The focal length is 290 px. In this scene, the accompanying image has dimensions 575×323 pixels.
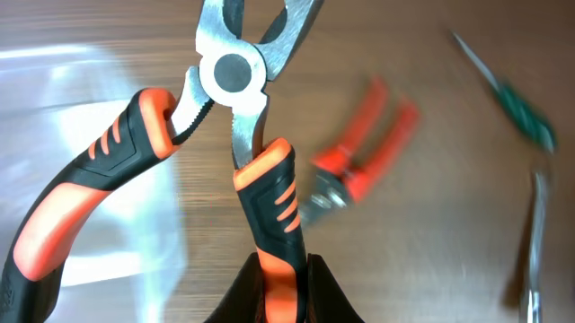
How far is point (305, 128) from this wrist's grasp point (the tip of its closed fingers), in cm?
18.3

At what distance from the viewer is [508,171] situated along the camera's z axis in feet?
0.898

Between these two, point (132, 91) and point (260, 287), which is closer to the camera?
point (260, 287)

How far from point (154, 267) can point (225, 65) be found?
9.86 inches

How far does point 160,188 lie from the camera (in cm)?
26.3

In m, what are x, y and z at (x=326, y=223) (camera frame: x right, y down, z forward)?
(0.039, 0.059, 0.270)

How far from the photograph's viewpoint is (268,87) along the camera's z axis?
0.863 feet

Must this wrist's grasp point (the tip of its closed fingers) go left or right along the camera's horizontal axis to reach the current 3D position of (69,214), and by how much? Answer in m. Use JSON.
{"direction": "left", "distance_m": 0.061}

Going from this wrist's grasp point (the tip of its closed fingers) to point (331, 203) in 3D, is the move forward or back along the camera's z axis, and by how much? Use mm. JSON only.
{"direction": "forward", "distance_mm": 164}

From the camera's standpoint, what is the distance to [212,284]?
0.883ft

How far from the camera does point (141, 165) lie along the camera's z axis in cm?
7.9

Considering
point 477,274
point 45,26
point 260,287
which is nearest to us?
point 260,287

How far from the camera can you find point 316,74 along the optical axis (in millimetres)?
264

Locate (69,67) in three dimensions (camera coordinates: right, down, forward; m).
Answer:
(-0.191, -0.083, 0.256)

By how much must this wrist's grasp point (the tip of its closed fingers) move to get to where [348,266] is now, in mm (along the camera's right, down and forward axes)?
(60, 64, 178)

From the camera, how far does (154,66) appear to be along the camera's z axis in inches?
10.19

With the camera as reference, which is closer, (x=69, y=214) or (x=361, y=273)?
(x=69, y=214)

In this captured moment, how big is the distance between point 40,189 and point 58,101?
81 millimetres

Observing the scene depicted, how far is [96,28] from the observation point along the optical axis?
25.6 centimetres

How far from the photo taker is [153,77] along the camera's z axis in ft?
0.850

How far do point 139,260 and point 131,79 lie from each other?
165mm

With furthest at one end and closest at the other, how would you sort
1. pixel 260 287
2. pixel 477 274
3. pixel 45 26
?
1. pixel 477 274
2. pixel 45 26
3. pixel 260 287

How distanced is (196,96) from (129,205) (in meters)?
0.226

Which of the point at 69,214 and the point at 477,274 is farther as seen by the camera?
the point at 477,274

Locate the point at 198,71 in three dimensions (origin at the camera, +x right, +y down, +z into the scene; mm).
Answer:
(-23, -24, 78)
